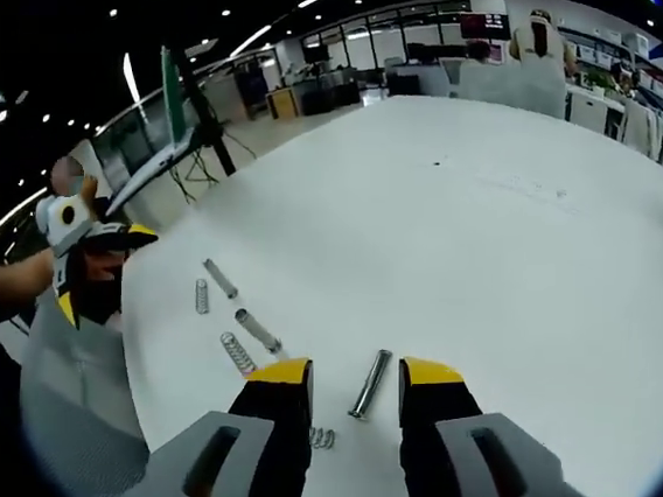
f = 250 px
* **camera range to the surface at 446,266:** 231 millimeters.
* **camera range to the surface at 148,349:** 255 millimeters.
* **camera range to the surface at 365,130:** 621 millimeters.
